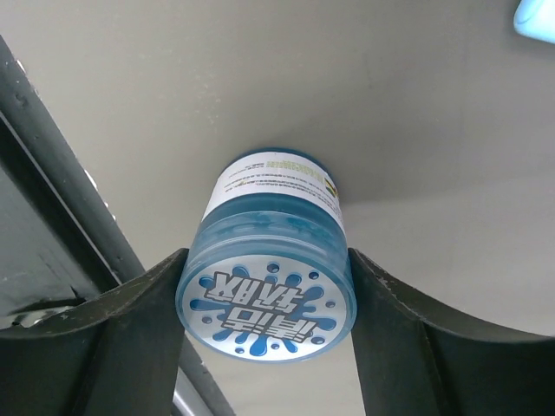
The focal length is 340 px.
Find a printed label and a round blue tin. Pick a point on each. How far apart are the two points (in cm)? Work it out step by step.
Printed label: at (269, 172), depth ≈ 13.9 cm
Round blue tin: at (264, 295), depth ≈ 11.4 cm
Gap in the image plane ≈ 4.4 cm
Depth gap = 13.9 - 11.4 = 2.5 cm
Distance = √(gap in the image plane² + depth gap²) = √(4.4² + 2.5²) = 5.1 cm
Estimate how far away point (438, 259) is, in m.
0.193
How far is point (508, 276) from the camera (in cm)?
19.7
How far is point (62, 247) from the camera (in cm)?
20.9
